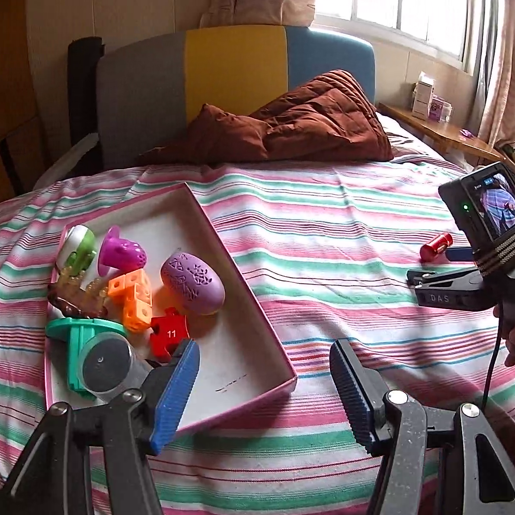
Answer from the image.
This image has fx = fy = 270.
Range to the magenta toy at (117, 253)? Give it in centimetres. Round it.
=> 24 centimetres
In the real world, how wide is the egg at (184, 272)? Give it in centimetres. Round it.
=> 4 centimetres
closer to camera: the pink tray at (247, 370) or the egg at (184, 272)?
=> The pink tray
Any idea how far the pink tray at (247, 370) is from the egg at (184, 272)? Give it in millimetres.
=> 99 millimetres
